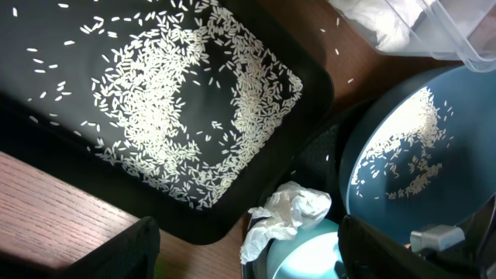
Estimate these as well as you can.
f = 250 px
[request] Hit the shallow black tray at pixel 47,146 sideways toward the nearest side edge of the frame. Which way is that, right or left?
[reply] left
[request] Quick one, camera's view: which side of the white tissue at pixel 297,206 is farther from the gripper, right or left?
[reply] right
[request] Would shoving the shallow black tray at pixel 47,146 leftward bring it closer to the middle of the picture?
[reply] no
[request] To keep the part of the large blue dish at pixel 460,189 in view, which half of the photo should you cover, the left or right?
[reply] left
